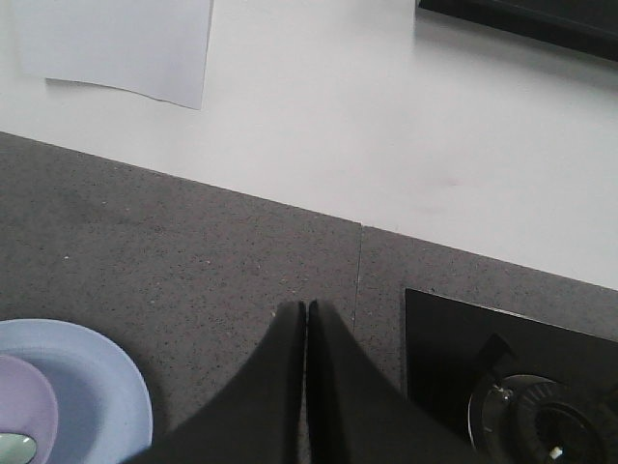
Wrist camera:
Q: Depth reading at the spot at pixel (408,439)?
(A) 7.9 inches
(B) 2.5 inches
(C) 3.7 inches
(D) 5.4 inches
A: B
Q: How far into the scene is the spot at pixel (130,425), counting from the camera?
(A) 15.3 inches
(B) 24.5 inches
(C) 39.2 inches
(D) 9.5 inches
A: A
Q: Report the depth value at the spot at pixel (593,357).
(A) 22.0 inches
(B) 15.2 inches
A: A
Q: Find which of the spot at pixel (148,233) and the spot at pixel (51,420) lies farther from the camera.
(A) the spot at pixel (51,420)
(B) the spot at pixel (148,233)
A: B
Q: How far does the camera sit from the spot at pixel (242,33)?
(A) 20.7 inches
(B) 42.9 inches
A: A
